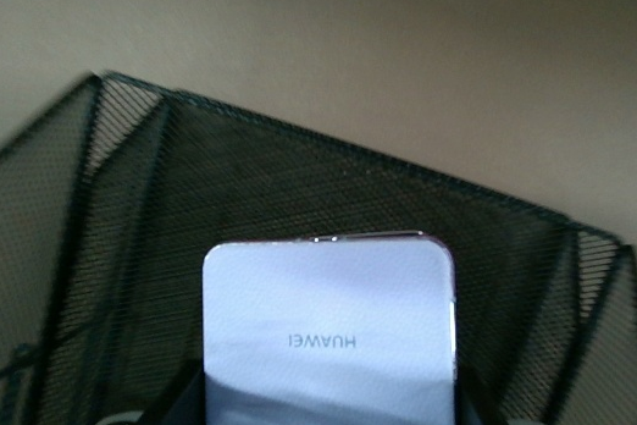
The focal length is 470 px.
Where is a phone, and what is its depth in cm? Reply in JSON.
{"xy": [328, 352], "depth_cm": 14.0}
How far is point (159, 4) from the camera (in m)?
0.264
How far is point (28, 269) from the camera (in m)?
0.192
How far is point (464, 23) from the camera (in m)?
0.262
